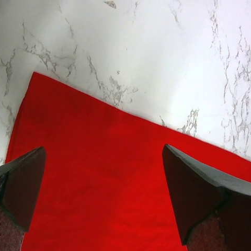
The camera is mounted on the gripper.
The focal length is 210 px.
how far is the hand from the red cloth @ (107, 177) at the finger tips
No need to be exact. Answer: 7 centimetres.
